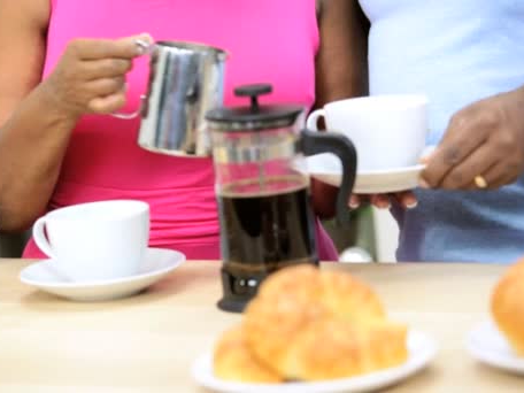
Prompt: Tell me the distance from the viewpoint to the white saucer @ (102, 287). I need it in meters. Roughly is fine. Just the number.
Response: 1.7

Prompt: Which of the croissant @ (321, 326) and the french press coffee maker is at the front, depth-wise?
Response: croissant

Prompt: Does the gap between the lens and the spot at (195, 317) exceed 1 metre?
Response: Yes

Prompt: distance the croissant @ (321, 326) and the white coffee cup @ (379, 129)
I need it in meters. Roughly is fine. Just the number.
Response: 0.4

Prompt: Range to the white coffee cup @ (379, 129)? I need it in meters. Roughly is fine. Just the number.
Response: 1.8

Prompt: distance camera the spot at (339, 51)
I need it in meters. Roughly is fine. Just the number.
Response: 2.1

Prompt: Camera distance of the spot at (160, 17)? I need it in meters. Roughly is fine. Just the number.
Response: 2.1

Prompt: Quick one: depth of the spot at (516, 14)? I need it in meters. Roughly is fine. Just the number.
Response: 2.0

